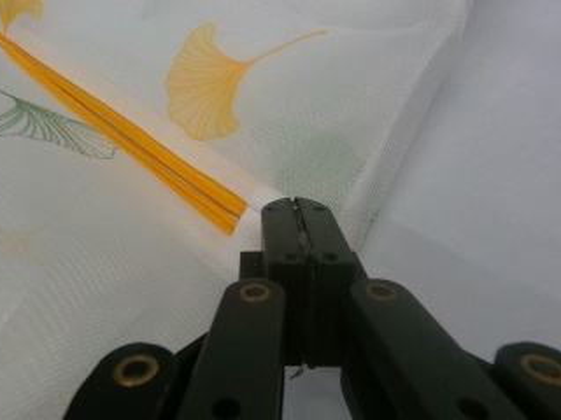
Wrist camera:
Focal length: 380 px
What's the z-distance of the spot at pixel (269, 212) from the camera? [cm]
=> approx. 9 centimeters
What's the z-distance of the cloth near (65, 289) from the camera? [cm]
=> approx. 11 centimeters
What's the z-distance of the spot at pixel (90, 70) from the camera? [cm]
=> approx. 16 centimeters
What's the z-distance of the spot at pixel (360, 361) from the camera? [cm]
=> approx. 7 centimeters
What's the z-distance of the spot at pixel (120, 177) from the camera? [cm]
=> approx. 13 centimeters
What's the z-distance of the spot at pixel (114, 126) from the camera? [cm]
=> approx. 14 centimeters
